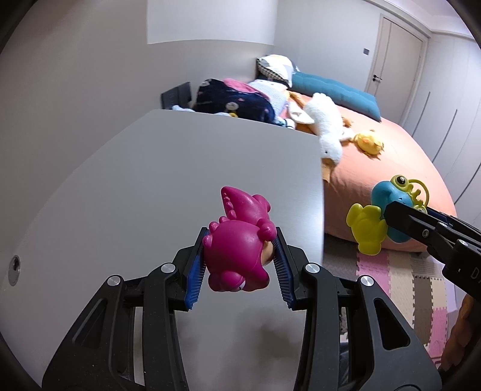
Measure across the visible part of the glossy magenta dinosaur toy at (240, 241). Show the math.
Actual size ≈ 3.6 cm
Edges: (205, 236), (272, 247)
Size in the image = √((272 − 205)² + (247 − 236)²) = 68 px
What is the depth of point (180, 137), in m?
0.373
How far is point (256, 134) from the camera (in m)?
0.396
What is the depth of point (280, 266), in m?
0.089
